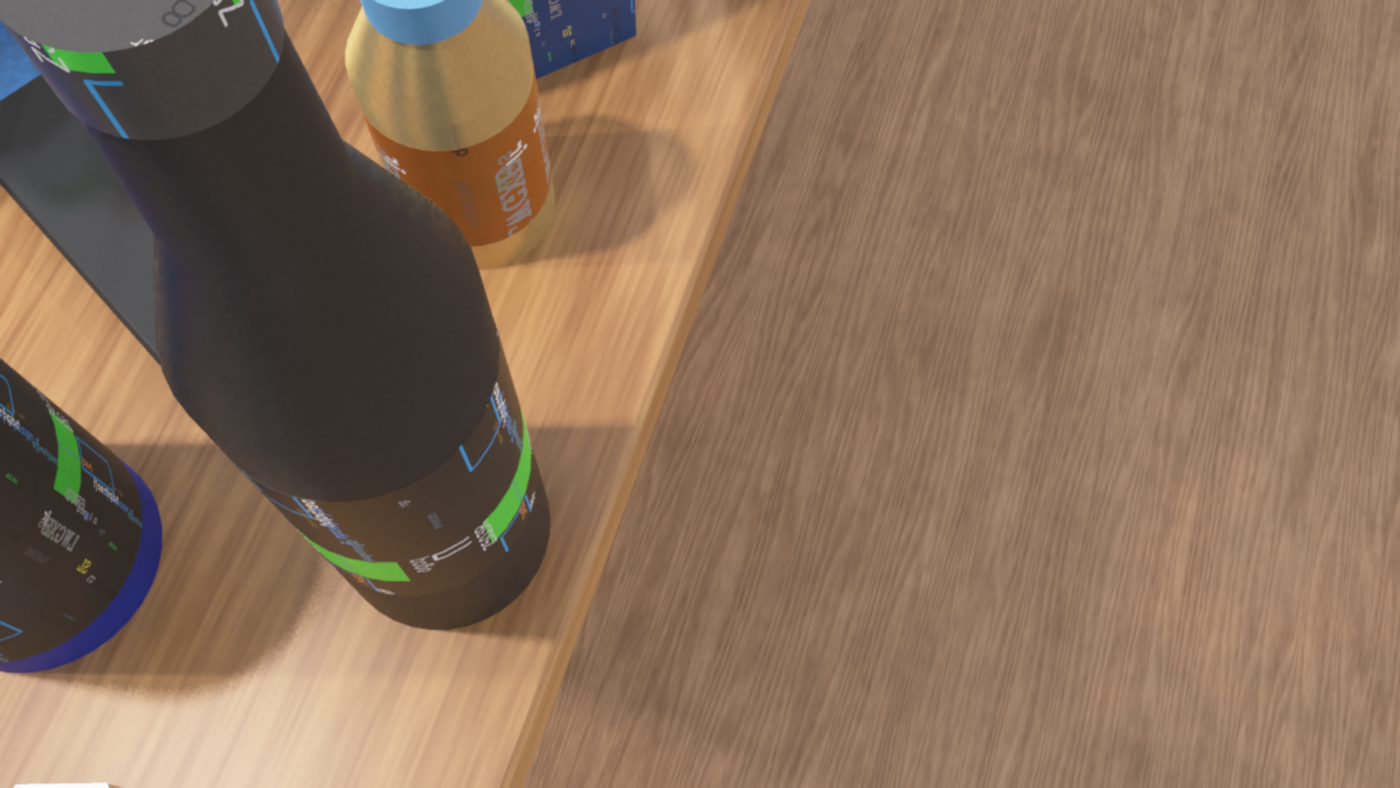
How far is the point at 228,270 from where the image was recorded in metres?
0.185

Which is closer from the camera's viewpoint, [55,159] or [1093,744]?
[55,159]

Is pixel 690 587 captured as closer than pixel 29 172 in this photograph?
No

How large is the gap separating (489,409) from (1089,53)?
1277 millimetres

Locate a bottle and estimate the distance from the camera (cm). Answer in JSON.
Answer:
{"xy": [308, 302], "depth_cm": 19.5}

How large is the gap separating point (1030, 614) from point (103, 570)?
93.8cm

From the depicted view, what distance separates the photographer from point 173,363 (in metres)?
0.215

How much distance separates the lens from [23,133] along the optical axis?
0.397 m

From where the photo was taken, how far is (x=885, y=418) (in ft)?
3.942

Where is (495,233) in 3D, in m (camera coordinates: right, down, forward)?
(-0.061, -0.048, 0.373)

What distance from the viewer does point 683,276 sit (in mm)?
392

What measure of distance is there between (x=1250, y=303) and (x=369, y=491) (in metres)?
1.198

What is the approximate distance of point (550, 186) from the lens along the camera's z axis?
388 mm

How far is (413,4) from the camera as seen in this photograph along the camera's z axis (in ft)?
0.962

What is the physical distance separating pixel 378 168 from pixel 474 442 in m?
0.063

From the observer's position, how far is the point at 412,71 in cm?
31.1

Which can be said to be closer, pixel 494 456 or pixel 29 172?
pixel 494 456

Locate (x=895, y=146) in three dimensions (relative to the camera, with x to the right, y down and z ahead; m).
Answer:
(0.208, -0.263, 1.324)
